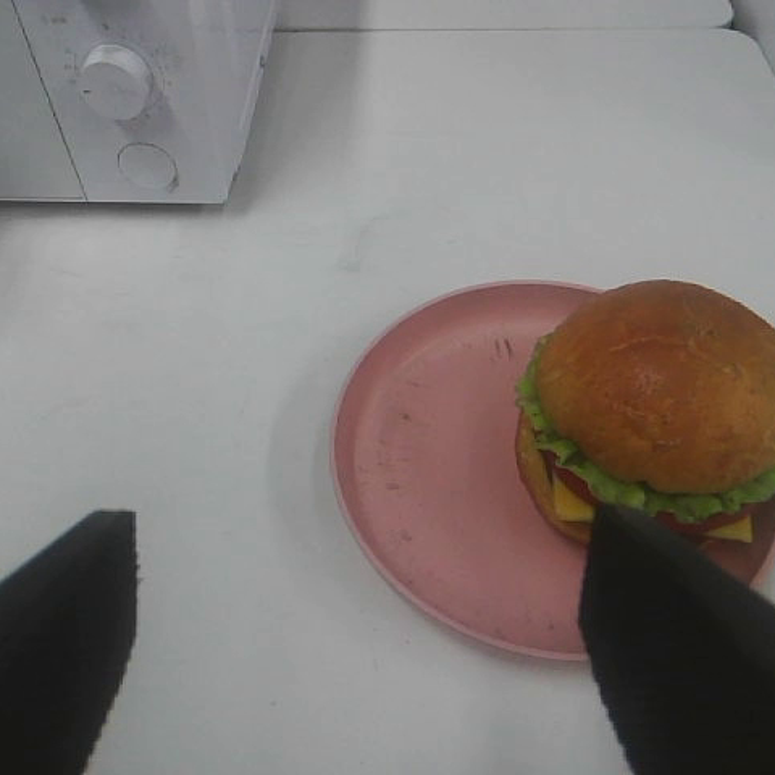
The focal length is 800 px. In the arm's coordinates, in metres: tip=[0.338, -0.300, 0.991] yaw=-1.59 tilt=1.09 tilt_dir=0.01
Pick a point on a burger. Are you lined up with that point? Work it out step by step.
Burger: pixel (657, 412)
Where the gripper would land if it went straight down: below the picture
Gap right in the picture ≈ 0.112 m
Gap up in the picture ≈ 0.132 m
Picture right, in the arm's axes = (cos(yaw), sin(yaw)) = (cos(-1.59), sin(-1.59)) = (-0.019, -1.000)
Picture up, in the arm's axes = (-sin(yaw), cos(yaw)) = (1.000, -0.019)
Move = gap right * picture right + gap up * picture up = 0.112 * (-0.019, -1.000) + 0.132 * (1.000, -0.019) = (0.130, -0.115) m
New position = tip + move = (0.338, -0.300) + (0.130, -0.115) = (0.468, -0.415) m
Length of the move = sqrt(0.130^2 + (-0.115)^2) = 0.174 m
Lined up (within 0.02 m)? 0.174 >= 0.02, so no
